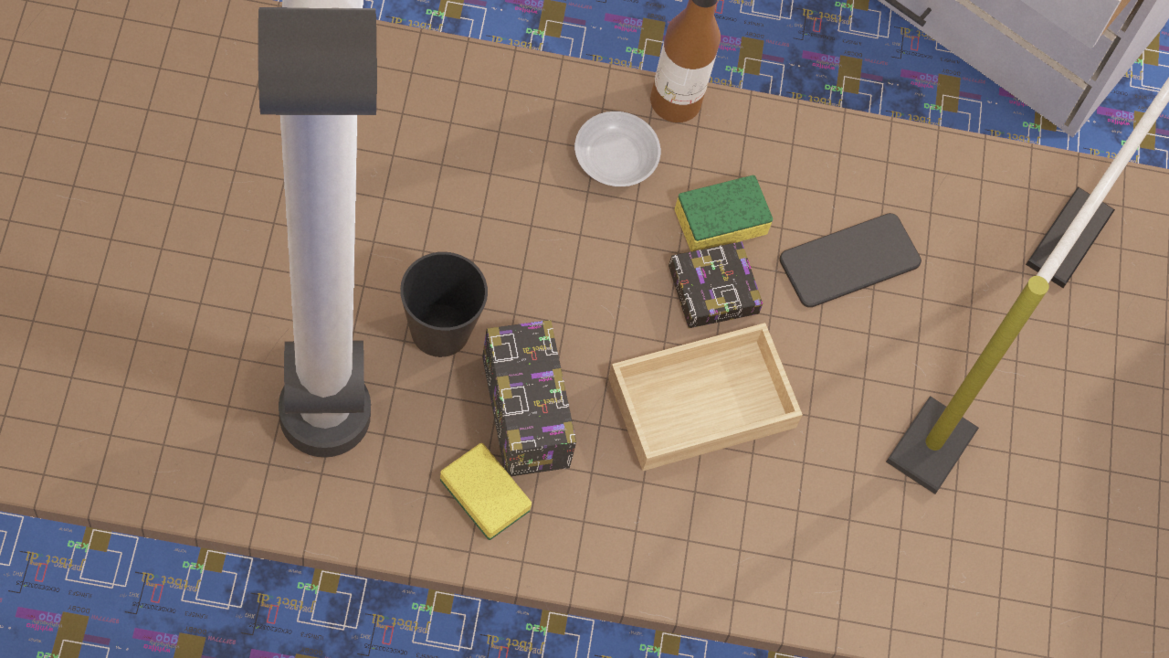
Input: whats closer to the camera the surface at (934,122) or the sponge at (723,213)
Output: The sponge at (723,213).
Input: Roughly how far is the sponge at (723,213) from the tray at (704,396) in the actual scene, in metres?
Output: 0.21 metres.
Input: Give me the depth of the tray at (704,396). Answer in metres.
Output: 2.31 metres.
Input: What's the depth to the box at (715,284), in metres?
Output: 2.35 metres.
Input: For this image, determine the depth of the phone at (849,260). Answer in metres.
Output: 2.40 metres.
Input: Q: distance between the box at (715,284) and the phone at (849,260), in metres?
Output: 0.16 metres.
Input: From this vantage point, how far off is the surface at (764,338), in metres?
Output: 2.32 metres.
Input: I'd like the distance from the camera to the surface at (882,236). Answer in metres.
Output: 2.42 metres.
